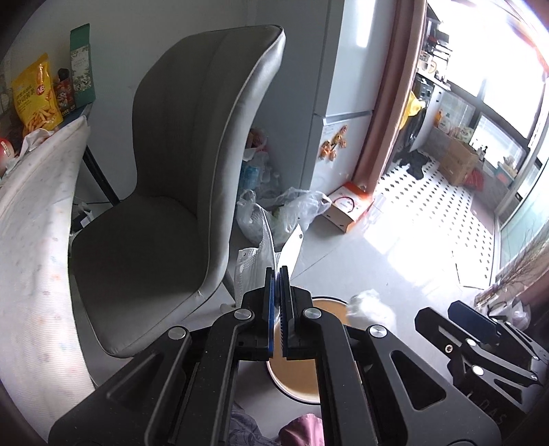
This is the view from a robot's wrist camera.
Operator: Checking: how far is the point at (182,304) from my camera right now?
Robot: Somewhere near 38 centimeters.
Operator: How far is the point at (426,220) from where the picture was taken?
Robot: The point at (426,220) sits about 123 centimeters away.
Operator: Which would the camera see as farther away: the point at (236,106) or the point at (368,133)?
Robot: the point at (368,133)
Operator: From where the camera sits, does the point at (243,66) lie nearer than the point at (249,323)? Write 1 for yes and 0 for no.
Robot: 0
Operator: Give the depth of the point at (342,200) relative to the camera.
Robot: The point at (342,200) sits about 112 centimeters away.
